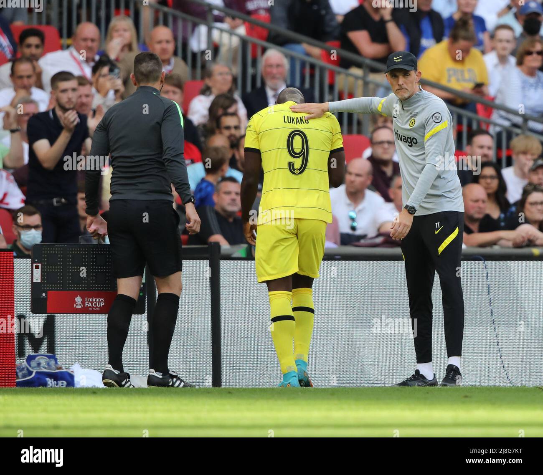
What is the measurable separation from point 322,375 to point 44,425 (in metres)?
3.89

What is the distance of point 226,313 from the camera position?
8.23 metres

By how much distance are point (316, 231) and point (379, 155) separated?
482 centimetres

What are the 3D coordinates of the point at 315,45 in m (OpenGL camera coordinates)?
(0.55, 2.42, -11.95)

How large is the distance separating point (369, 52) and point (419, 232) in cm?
675

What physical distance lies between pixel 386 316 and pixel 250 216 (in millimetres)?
1870

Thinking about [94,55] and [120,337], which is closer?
[120,337]

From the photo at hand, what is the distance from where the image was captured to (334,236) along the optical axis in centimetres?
1028

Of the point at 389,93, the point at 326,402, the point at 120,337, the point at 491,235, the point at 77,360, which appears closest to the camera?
the point at 326,402

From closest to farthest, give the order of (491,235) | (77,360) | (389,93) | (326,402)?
(326,402) < (77,360) < (491,235) < (389,93)

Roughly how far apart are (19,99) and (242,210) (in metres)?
5.14

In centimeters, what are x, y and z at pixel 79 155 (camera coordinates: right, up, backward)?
(-206, 88, -1020)

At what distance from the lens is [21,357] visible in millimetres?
7867

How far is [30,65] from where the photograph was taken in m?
11.3

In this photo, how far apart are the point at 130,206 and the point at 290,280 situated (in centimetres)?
122

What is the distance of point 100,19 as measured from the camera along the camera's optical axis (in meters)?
12.7

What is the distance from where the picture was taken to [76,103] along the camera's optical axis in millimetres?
10664

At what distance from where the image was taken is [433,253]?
6645 millimetres

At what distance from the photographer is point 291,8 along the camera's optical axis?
13.2 metres

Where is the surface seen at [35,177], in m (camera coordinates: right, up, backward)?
(-2.47, 0.63, -9.97)

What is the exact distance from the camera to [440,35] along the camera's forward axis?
13.9 meters

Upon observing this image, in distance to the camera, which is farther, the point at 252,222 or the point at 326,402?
the point at 252,222

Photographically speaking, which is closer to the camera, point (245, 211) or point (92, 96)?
point (245, 211)
